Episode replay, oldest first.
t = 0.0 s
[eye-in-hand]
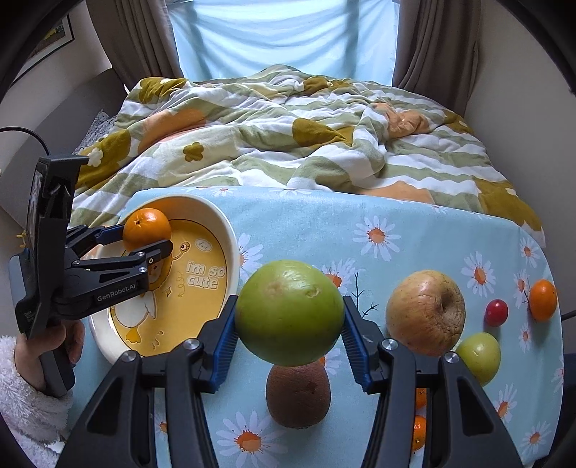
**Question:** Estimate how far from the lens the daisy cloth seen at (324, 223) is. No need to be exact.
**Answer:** 23 centimetres

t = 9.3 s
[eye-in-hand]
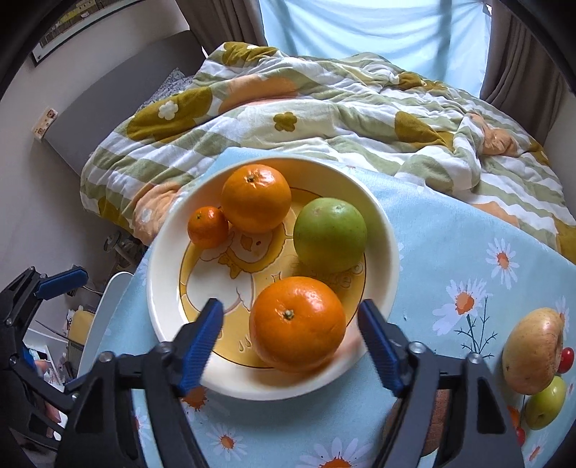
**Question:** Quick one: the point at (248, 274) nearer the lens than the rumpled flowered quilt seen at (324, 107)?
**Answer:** Yep

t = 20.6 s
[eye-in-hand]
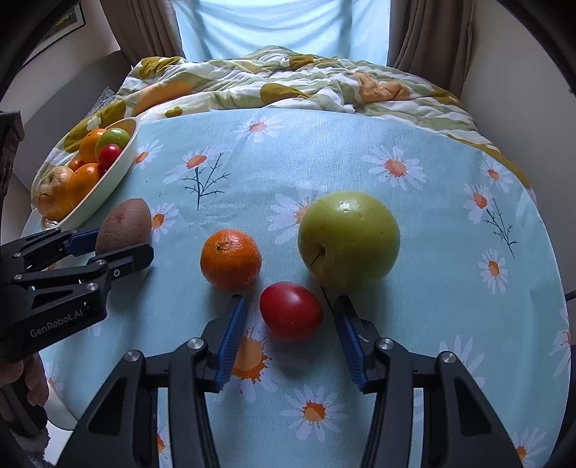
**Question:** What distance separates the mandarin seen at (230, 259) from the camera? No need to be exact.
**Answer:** 11 centimetres

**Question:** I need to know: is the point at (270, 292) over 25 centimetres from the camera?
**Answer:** Nope

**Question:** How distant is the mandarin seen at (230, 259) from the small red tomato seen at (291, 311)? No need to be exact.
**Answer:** 4 centimetres

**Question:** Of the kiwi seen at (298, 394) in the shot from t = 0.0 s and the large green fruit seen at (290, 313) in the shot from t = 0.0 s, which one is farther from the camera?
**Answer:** The kiwi

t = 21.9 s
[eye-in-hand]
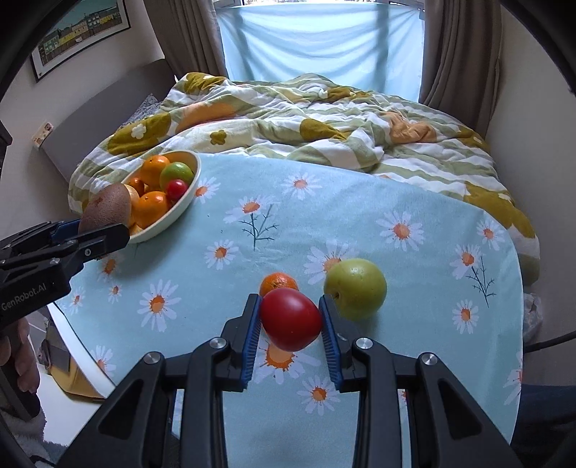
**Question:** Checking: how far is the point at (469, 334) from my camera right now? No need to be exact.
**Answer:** 16 centimetres

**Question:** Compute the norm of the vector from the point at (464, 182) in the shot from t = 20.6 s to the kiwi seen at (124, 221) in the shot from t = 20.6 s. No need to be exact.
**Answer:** 30 centimetres

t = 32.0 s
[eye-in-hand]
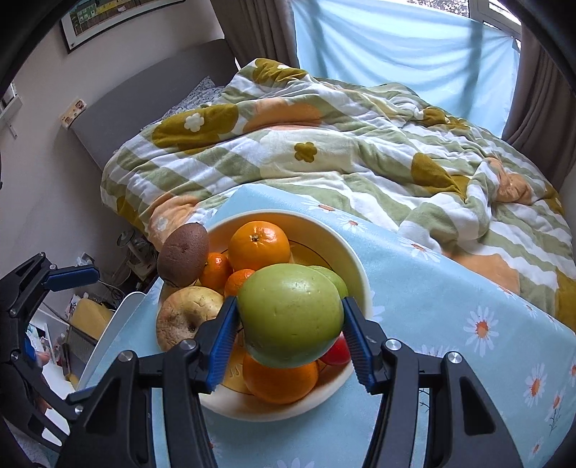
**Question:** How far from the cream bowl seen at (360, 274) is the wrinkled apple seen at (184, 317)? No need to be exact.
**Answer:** 14 centimetres

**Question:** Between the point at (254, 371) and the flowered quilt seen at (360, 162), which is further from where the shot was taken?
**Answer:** The flowered quilt seen at (360, 162)

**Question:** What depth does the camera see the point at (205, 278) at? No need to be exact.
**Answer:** 20 centimetres

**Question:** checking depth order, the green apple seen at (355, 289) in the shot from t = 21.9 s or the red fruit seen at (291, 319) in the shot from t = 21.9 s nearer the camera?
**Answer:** The red fruit

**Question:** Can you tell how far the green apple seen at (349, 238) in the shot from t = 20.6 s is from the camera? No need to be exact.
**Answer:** 9 centimetres

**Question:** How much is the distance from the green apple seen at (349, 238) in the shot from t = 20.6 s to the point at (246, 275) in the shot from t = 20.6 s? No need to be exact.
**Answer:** 6 centimetres

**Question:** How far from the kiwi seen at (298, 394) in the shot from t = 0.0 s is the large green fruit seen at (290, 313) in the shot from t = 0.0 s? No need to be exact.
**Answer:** 9 centimetres

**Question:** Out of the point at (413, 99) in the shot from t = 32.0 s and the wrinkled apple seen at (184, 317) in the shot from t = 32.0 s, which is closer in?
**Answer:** The wrinkled apple seen at (184, 317) in the shot from t = 32.0 s

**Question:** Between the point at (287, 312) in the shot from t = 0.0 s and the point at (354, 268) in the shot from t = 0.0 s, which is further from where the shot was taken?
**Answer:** The point at (354, 268) in the shot from t = 0.0 s

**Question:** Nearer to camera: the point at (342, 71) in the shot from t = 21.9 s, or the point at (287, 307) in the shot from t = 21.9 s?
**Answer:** The point at (287, 307) in the shot from t = 21.9 s

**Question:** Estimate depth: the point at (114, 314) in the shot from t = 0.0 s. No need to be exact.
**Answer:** 19 centimetres

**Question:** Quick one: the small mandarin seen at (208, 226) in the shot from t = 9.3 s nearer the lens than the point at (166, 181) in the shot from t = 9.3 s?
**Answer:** Yep

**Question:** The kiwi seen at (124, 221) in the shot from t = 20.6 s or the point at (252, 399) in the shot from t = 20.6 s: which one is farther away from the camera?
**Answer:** The kiwi seen at (124, 221) in the shot from t = 20.6 s

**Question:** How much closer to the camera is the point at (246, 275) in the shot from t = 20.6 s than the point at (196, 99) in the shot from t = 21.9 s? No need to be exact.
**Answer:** 72 centimetres

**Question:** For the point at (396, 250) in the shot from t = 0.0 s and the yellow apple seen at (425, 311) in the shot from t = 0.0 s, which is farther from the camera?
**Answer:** The point at (396, 250) in the shot from t = 0.0 s

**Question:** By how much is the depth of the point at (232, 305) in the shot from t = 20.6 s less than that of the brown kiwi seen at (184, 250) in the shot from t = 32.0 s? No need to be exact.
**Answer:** 8 centimetres

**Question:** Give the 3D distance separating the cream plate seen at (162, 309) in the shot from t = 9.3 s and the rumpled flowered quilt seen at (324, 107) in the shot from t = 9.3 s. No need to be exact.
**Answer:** 58 centimetres

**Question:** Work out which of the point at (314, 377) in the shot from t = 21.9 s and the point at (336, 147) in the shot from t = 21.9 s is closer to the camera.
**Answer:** The point at (314, 377) in the shot from t = 21.9 s

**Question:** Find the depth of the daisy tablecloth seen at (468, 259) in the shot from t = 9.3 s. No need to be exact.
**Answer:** 15 centimetres

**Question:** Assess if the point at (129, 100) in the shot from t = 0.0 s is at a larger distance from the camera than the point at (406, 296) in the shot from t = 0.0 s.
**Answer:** Yep

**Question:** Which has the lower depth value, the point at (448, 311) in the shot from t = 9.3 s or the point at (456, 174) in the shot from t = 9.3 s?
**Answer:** The point at (448, 311) in the shot from t = 9.3 s

